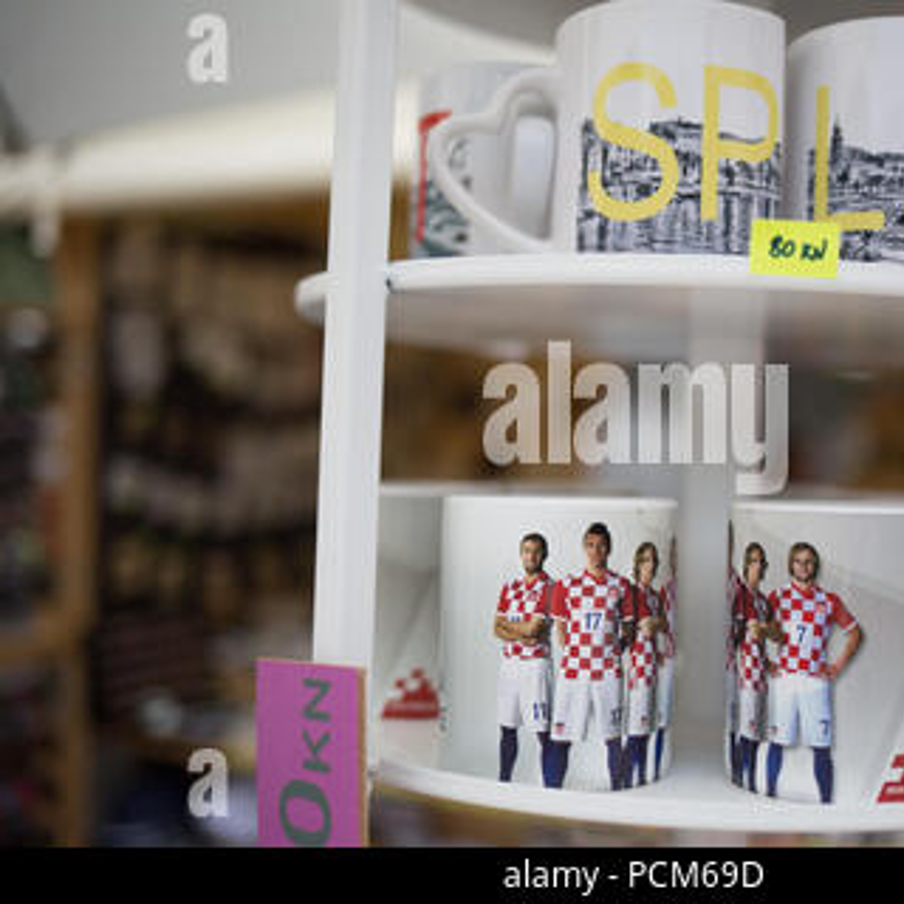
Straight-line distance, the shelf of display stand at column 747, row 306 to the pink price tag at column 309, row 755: 8.3 in.
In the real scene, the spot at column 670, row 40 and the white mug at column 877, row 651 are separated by 8.3 in, point to point.
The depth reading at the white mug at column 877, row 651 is 22.8 in.
